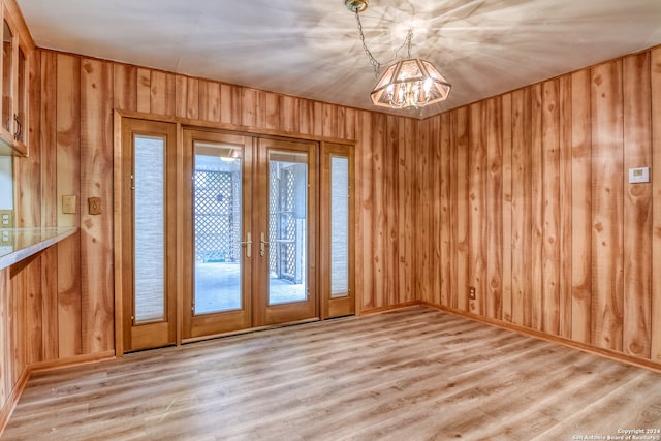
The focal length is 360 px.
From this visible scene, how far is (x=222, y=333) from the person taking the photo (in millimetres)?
3682

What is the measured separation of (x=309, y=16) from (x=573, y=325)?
139 inches

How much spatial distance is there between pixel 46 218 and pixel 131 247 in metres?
0.65

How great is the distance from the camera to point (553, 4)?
2.30m

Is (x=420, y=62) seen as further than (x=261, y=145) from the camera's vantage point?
No

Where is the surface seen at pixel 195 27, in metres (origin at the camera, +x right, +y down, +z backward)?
(-0.96, -1.38, -2.58)

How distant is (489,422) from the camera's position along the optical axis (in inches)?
85.1

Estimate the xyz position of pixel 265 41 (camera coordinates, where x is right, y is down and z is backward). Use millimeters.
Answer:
(-499, -1381, -2799)

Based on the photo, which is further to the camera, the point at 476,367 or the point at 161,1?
the point at 476,367

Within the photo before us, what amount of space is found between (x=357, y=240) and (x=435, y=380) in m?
2.05

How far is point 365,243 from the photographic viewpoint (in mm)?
4547

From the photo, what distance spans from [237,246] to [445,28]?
2.71m

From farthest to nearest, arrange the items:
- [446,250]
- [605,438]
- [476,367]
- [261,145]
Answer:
[446,250] > [261,145] > [476,367] > [605,438]

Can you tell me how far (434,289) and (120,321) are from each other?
3.64 meters

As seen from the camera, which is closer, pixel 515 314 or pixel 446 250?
pixel 515 314

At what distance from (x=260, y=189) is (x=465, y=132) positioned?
2556 mm

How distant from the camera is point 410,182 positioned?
16.2 feet

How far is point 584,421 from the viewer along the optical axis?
2.16 meters

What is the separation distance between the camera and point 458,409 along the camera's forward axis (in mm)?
2314

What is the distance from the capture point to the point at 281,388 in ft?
8.50

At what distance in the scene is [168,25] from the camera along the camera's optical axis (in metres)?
2.55

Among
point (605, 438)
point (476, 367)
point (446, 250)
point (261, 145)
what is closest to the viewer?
point (605, 438)

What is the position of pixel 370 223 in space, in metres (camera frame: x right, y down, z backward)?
(0.50, 0.04, -4.59)
